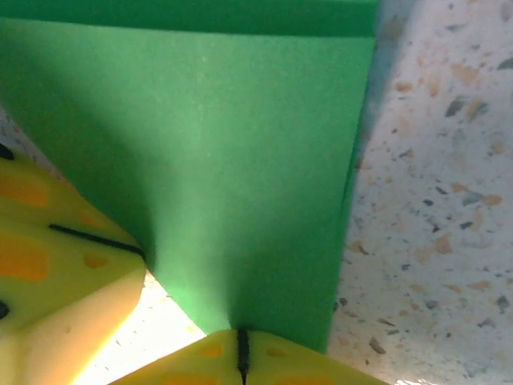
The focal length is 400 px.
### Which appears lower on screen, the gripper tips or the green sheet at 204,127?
the gripper tips

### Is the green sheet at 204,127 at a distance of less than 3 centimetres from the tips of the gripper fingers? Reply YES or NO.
NO

